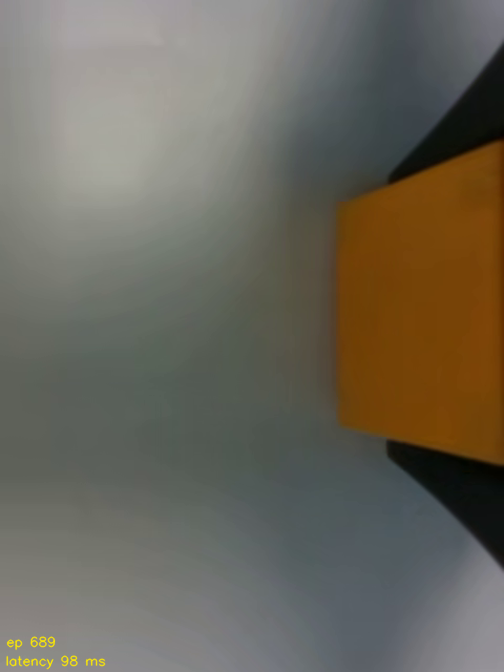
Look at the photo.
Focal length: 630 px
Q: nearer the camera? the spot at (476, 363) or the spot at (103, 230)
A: spot at (476, 363)
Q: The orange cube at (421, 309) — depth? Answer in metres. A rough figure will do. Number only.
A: 0.10
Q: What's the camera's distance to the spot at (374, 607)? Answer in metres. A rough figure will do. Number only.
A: 0.13
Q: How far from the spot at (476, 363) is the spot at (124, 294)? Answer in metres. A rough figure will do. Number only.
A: 0.06
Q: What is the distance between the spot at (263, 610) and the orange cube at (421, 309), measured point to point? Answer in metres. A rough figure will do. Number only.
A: 0.07
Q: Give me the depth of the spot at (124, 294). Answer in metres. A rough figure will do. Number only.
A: 0.11
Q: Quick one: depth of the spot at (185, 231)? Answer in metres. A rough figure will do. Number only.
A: 0.11
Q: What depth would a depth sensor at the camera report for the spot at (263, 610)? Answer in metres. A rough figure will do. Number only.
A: 0.12
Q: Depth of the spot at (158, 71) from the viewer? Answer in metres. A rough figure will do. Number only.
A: 0.11
